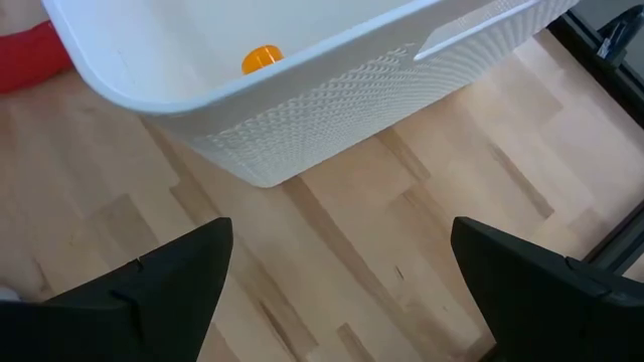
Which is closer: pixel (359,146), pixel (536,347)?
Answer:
Pixel (536,347)
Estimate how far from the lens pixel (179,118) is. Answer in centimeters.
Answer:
Approx. 8.3 centimeters
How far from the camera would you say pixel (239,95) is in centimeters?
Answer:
Approx. 8.3 centimeters
